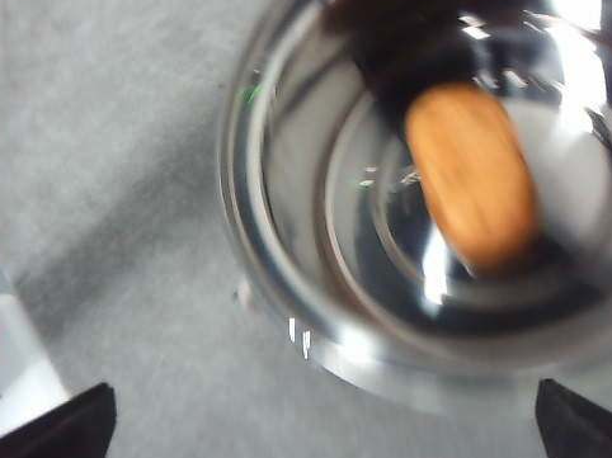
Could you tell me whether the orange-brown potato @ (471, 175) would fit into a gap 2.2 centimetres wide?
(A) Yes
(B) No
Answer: B
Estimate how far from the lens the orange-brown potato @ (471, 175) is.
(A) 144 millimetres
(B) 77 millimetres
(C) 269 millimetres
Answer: C
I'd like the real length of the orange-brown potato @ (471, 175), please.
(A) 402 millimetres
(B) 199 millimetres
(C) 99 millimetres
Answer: C
